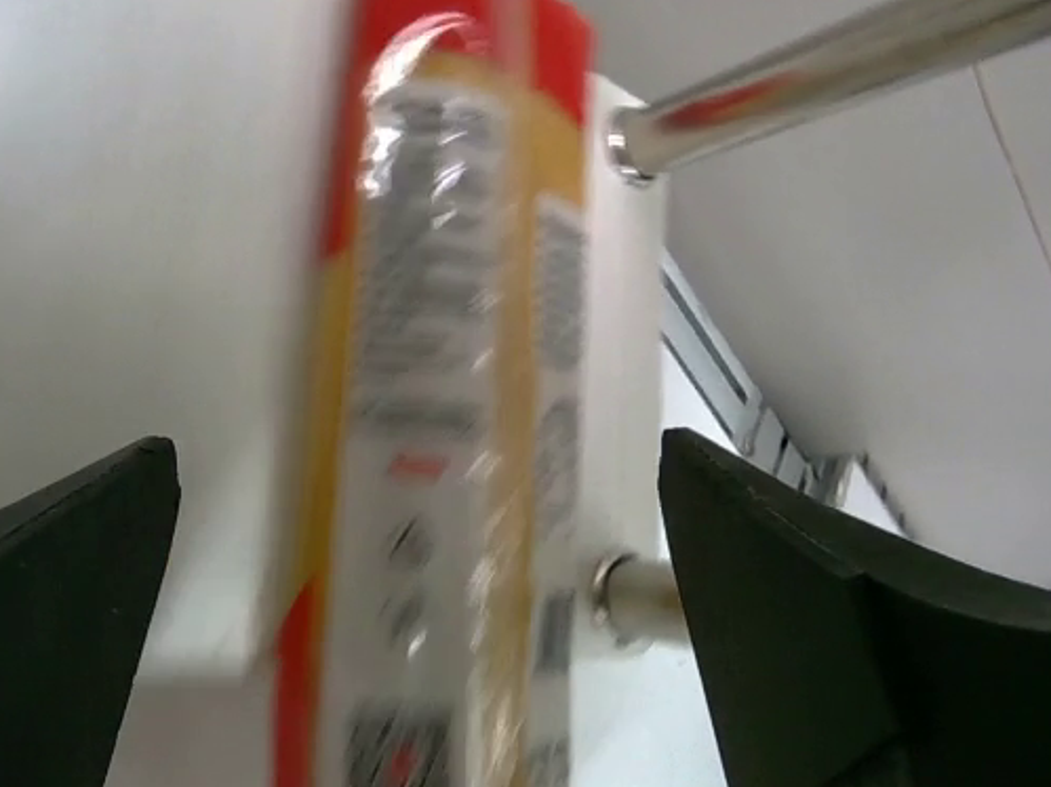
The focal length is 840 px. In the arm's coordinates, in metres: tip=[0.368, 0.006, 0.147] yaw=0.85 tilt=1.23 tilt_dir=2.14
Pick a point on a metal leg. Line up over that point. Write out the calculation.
Metal leg: at (864, 47)
Where the gripper would land: (281, 477)
Gap right in the picture ~ 0.138 m
Gap up in the picture ~ 0.124 m
Picture right, in the arm's axes = (cos(yaw), sin(yaw)) = (cos(0.85), sin(0.85)) = (0.660, 0.751)
Picture up, in the arm's axes = (-sin(yaw), cos(yaw)) = (-0.751, 0.660)
Move = gap right * picture right + gap up * picture up = 0.138 * (0.660, 0.751) + 0.124 * (-0.751, 0.660) = (-0.002, 0.185) m
New position = tip + move = (0.368, 0.006) + (-0.002, 0.185) = (0.366, 0.191) m
Distance to move = sqrt((-0.002)**2 + 0.185**2) = 0.185 m
Lined up already (within 0.02 m)? 0.185 >= 0.02, so no
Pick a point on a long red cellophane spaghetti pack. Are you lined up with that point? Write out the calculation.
Long red cellophane spaghetti pack: at (443, 360)
Where the gripper would land: (281, 477)
Gap right in the picture ~ 0.032 m
Gap up in the picture ~ 0.028 m
Picture right, in the arm's axes = (cos(yaw), sin(yaw)) = (cos(0.85), sin(0.85)) = (0.660, 0.751)
Picture up, in the arm's axes = (-sin(yaw), cos(yaw)) = (-0.751, 0.660)
Move = gap right * picture right + gap up * picture up = 0.032 * (0.660, 0.751) + 0.028 * (-0.751, 0.660) = (0.000, 0.043) m
New position = tip + move = (0.368, 0.006) + (0.000, 0.043) = (0.368, 0.049) m
Distance to move = sqrt(0.000**2 + 0.043**2) = 0.043 m
Lined up (within 0.02 m)? 0.043 >= 0.02, so no
